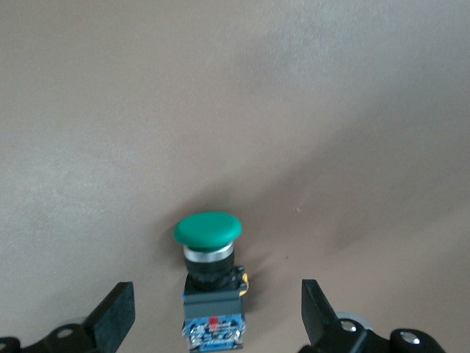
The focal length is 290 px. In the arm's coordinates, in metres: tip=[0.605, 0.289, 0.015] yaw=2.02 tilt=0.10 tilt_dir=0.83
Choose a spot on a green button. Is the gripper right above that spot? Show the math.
Green button: pixel (208, 250)
Going straight down, the gripper lands at: (219, 287)
Error right in the picture ≈ -0.005 m
Error up in the picture ≈ 0.025 m
Picture right, in the arm's axes = (cos(yaw), sin(yaw)) = (cos(2.02), sin(2.02)) = (-0.434, 0.901)
Picture up, in the arm's axes = (-sin(yaw), cos(yaw)) = (-0.901, -0.434)
Move = error right * picture right + error up * picture up = -0.005 * (-0.434, 0.901) + 0.025 * (-0.901, -0.434) = (-0.020, -0.015) m
Target = tip + move = (0.605, 0.289) + (-0.020, -0.015) = (0.585, 0.274) m
Length of the move = sqrt((-0.020)^2 + (-0.015)^2) = 0.025 m
Lined up (within 0.02 m)? 0.025 >= 0.02, so no
